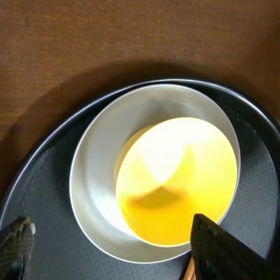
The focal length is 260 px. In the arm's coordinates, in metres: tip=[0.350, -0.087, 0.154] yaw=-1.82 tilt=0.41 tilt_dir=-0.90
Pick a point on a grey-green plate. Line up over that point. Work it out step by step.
Grey-green plate: at (93, 189)
Where the gripper would land: (71, 154)
Error right in the image ≈ 0.023 m
Error up in the image ≈ -0.039 m
Image right, in the arm's axes = (cos(yaw), sin(yaw)) = (cos(-1.82), sin(-1.82)) = (-0.247, -0.969)
Image up, in the arm's axes = (-sin(yaw), cos(yaw)) = (0.969, -0.247)
Move = error right · image right + error up · image up = 0.023 · (-0.247, -0.969) + (-0.039) · (0.969, -0.247) = (-0.043, -0.013) m
Target = tip + move = (0.350, -0.087) + (-0.043, -0.013) = (0.307, -0.100) m
Length of the move = √((-0.043)² + (-0.013)²) = 0.045 m
Lined up to begin with (within 0.02 m)? 0.045 ≥ 0.02, so no
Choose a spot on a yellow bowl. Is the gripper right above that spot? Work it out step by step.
Yellow bowl: at (177, 177)
Where the gripper would land: (71, 154)
Error right in the image ≈ 0.117 m
Error up in the image ≈ -0.033 m
Image right, in the arm's axes = (cos(yaw), sin(yaw)) = (cos(-1.82), sin(-1.82)) = (-0.247, -0.969)
Image up, in the arm's axes = (-sin(yaw), cos(yaw)) = (0.969, -0.247)
Move = error right · image right + error up · image up = 0.117 · (-0.247, -0.969) + (-0.033) · (0.969, -0.247) = (-0.061, -0.105) m
Target = tip + move = (0.350, -0.087) + (-0.061, -0.105) = (0.289, -0.192) m
Length of the move = √((-0.061)² + (-0.105)²) = 0.121 m
Lined up (within 0.02 m)? 0.121 ≥ 0.02, so no
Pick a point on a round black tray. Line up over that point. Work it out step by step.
Round black tray: at (272, 145)
Where the gripper would land: (71, 154)
Error right in the image ≈ 0.241 m
Error up in the image ≈ -0.002 m
Image right, in the arm's axes = (cos(yaw), sin(yaw)) = (cos(-1.82), sin(-1.82)) = (-0.247, -0.969)
Image up, in the arm's axes = (-sin(yaw), cos(yaw)) = (0.969, -0.247)
Move = error right · image right + error up · image up = 0.241 · (-0.247, -0.969) + (-0.002) · (0.969, -0.247) = (-0.061, -0.233) m
Target = tip + move = (0.350, -0.087) + (-0.061, -0.233) = (0.289, -0.320) m
Length of the move = √((-0.061)² + (-0.233)²) = 0.241 m
Lined up to begin with (within 0.02 m)? 0.241 ≥ 0.02, so no
